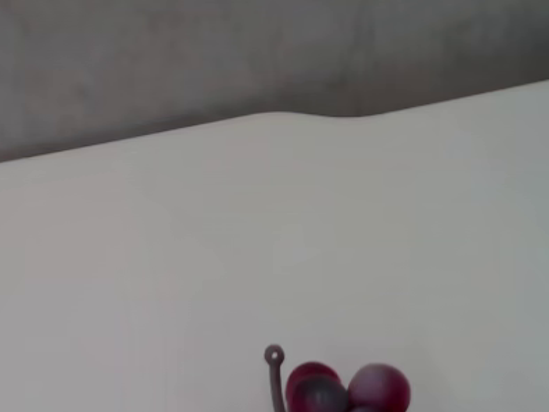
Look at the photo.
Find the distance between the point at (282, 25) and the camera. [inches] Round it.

about 16 in

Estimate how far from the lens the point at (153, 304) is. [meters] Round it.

about 0.39 m

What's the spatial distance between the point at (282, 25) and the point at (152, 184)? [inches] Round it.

about 4 in

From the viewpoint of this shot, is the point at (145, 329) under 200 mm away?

no

